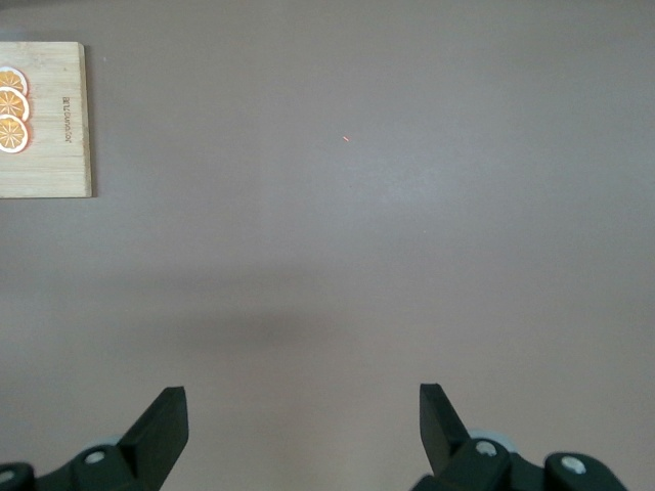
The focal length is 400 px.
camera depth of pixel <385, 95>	62.8 cm
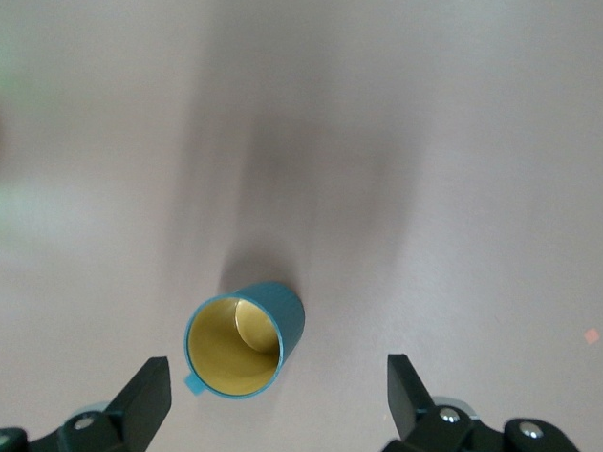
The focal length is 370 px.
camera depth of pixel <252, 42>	38.6 cm
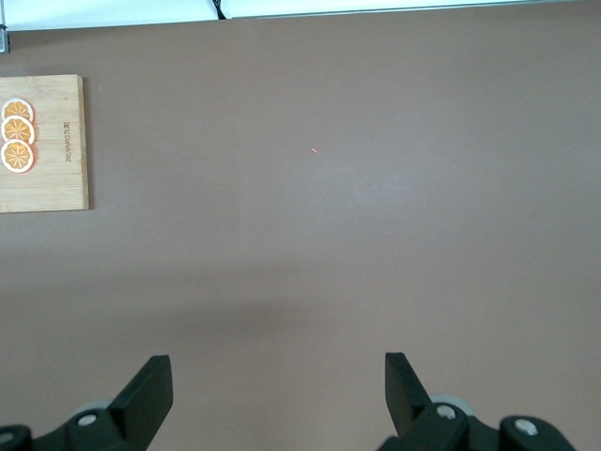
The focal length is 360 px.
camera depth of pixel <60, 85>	63.3 cm
